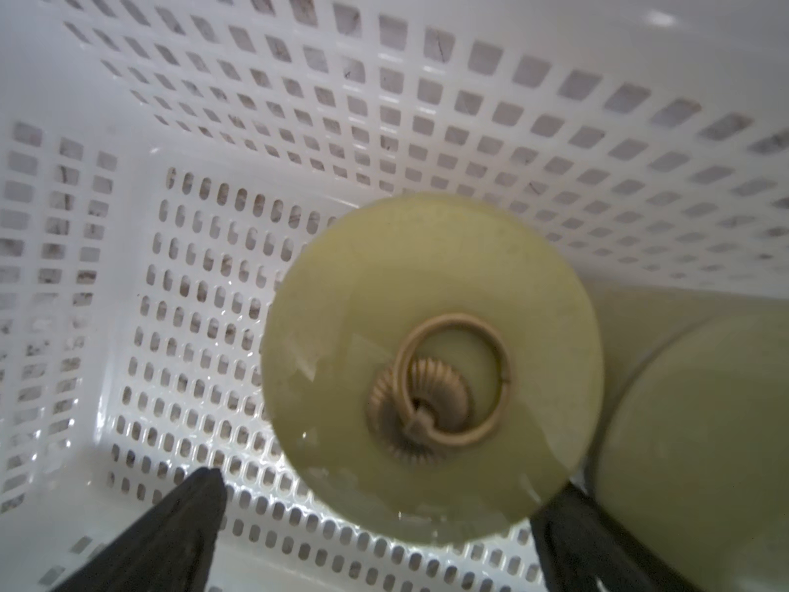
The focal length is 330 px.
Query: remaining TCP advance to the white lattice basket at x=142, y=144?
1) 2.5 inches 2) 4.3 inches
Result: 2
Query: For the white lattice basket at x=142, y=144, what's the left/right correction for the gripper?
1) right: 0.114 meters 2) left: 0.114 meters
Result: 2
